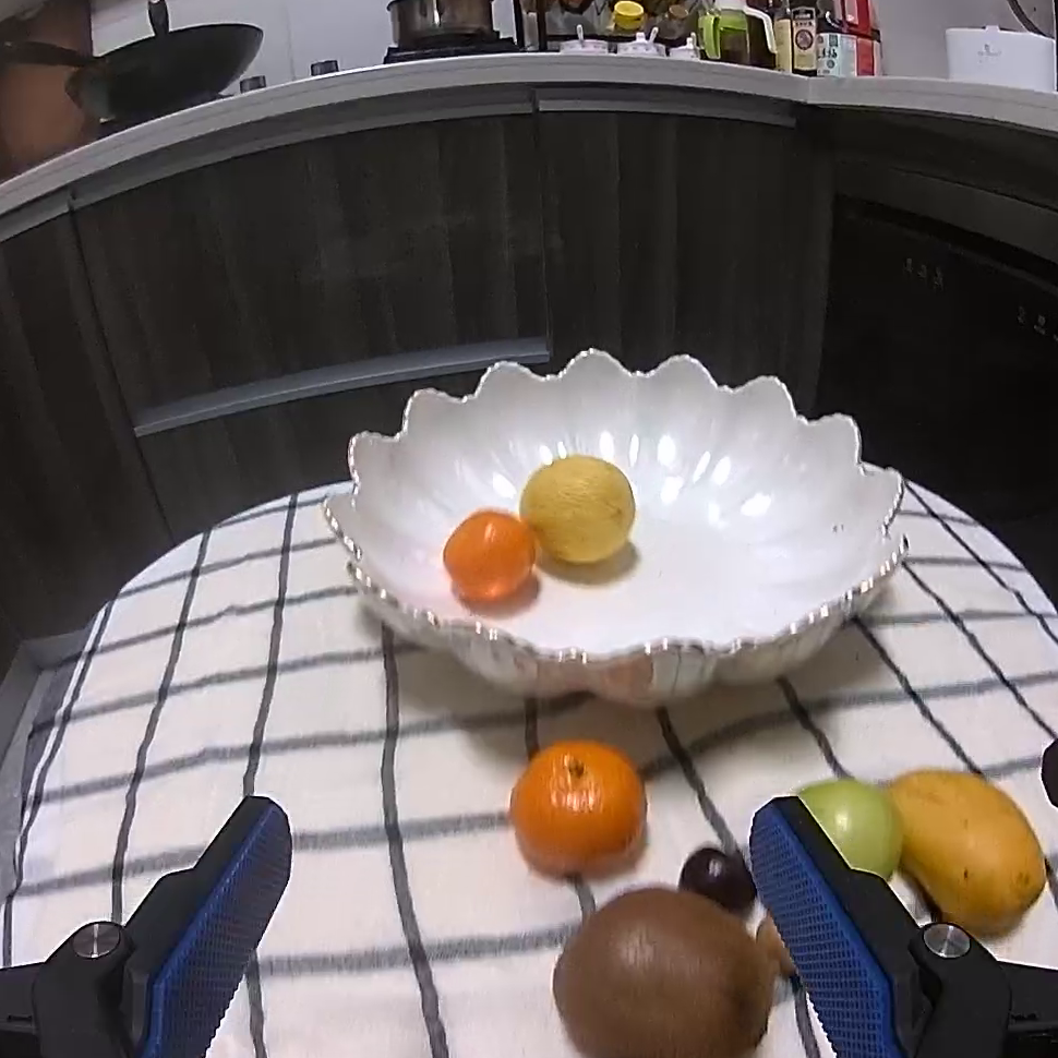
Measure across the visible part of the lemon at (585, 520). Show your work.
Physical span ~ 6.0 cm
Edges: (554, 460), (608, 562)
Span in the image = sqrt((608 - 554)**2 + (562 - 460)**2) = 115 px
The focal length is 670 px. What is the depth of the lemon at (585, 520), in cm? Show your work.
Distance from the camera = focal length * physical span / span in the image = 670 * 6.0 / 115 = 35.0 cm
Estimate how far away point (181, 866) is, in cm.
23.5
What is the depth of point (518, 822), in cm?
22.6
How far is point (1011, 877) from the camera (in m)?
0.172
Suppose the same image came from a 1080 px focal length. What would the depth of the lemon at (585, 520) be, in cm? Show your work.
Distance from the camera = focal length * physical span / span in the image = 1080 * 6.0 / 115 = 56.3 cm
